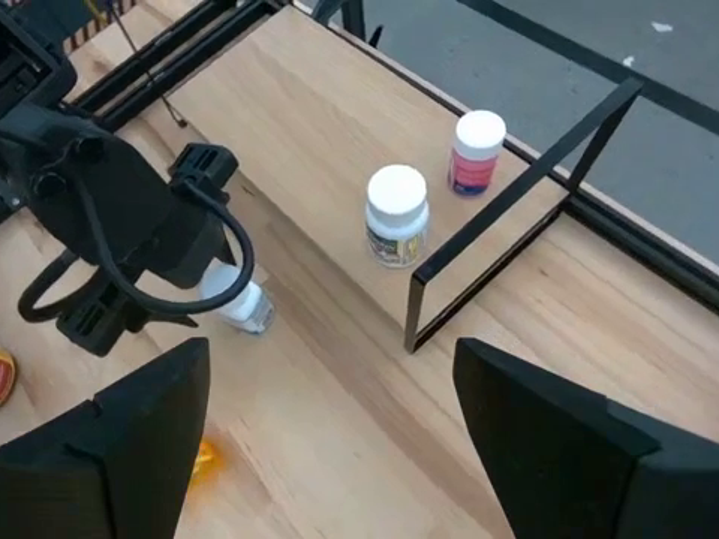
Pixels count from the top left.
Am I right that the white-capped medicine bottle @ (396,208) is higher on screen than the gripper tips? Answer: Yes
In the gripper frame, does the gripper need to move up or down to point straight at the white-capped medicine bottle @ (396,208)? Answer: Down
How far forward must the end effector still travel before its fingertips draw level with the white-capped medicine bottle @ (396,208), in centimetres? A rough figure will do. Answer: 26 centimetres
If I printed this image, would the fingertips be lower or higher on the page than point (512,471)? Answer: Higher
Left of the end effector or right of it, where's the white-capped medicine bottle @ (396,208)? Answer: Right
